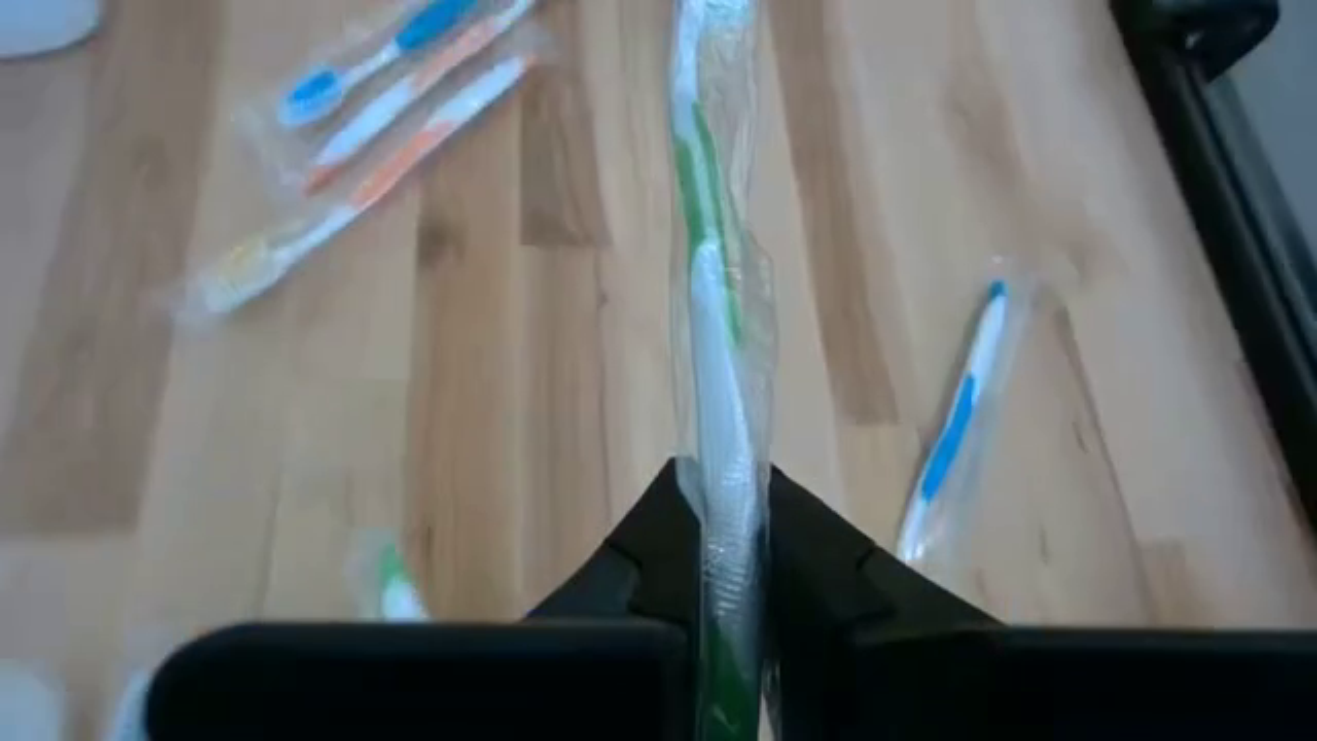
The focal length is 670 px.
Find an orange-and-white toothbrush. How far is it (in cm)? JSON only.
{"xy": [262, 258], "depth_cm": 26.9}
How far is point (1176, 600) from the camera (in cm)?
28.5
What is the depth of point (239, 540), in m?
0.233
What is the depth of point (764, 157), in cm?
32.9
